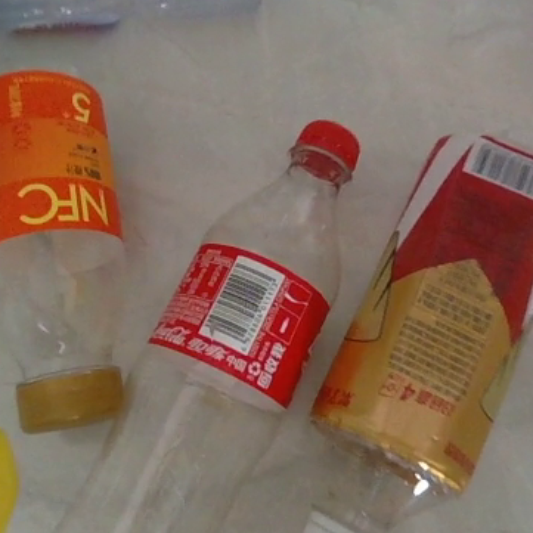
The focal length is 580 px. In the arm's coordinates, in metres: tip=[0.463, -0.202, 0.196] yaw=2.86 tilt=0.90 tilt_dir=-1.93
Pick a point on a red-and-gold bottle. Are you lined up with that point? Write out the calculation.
Red-and-gold bottle: at (449, 312)
Going straight down, the gripper lands at: (268, 493)
Gap right in the image ≈ 0.064 m
Gap up in the image ≈ 0.059 m
Image right, in the arm's axes = (cos(yaw), sin(yaw)) = (cos(2.86), sin(2.86)) = (-0.961, 0.278)
Image up, in the arm's axes = (-sin(yaw), cos(yaw)) = (-0.278, -0.961)
Move = gap right * image right + gap up * image up = 0.064 * (-0.961, 0.278) + 0.059 * (-0.278, -0.961) = (-0.078, -0.039) m
Target = tip + move = (0.463, -0.202) + (-0.078, -0.039) = (0.385, -0.241) m
Length of the move = sqrt((-0.078)^2 + (-0.039)^2) = 0.087 m
Lined up (within 0.02 m)? 0.087 >= 0.02, so no
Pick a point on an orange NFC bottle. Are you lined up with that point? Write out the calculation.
Orange NFC bottle: at (50, 238)
Going straight down, the gripper lands at: (268, 493)
Gap right in the image ≈ -0.089 m
Gap up in the image ≈ 0.092 m
Image right, in the arm's axes = (cos(yaw), sin(yaw)) = (cos(2.86), sin(2.86)) = (-0.961, 0.278)
Image up, in the arm's axes = (-sin(yaw), cos(yaw)) = (-0.278, -0.961)
Move = gap right * image right + gap up * image up = -0.089 * (-0.961, 0.278) + 0.092 * (-0.278, -0.961) = (0.060, -0.113) m
Target = tip + move = (0.463, -0.202) + (0.060, -0.113) = (0.523, -0.315) m
Length of the move = sqrt(0.060^2 + (-0.113)^2) = 0.128 m
Lined up (within 0.02 m)? 0.128 >= 0.02, so no
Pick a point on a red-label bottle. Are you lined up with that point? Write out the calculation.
Red-label bottle: at (228, 356)
Going straight down, the gripper lands at: (268, 493)
Gap right in the image ≈ -0.017 m
Gap up in the image ≈ 0.044 m
Image right, in the arm's axes = (cos(yaw), sin(yaw)) = (cos(2.86), sin(2.86)) = (-0.961, 0.278)
Image up, in the arm's axes = (-sin(yaw), cos(yaw)) = (-0.278, -0.961)
Move = gap right * image right + gap up * image up = -0.017 * (-0.961, 0.278) + 0.044 * (-0.278, -0.961) = (0.004, -0.047) m
Target = tip + move = (0.463, -0.202) + (0.004, -0.047) = (0.467, -0.249) m
Length of the move = sqrt(0.004^2 + (-0.047)^2) = 0.047 m
Lined up (within 0.02 m)? 0.047 >= 0.02, so no
